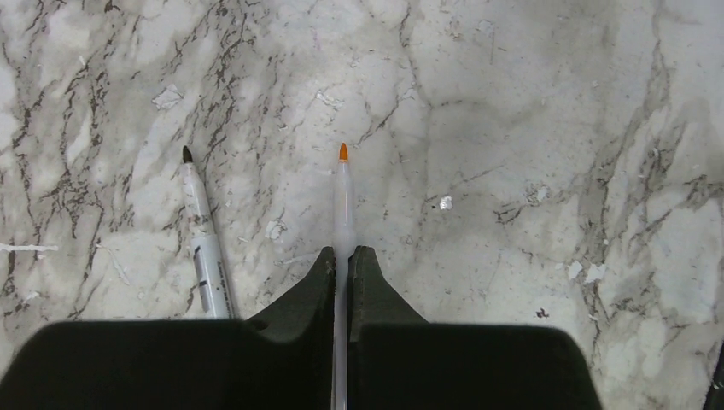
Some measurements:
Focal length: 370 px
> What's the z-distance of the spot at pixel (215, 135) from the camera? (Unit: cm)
roughly 15.0 cm
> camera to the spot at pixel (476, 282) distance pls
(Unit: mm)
roughly 161 mm
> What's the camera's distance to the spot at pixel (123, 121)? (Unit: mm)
roughly 146 mm
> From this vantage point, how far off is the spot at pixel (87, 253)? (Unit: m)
roughly 0.143 m
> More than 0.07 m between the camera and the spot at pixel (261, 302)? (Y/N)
Y
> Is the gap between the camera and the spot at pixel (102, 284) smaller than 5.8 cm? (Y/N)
N
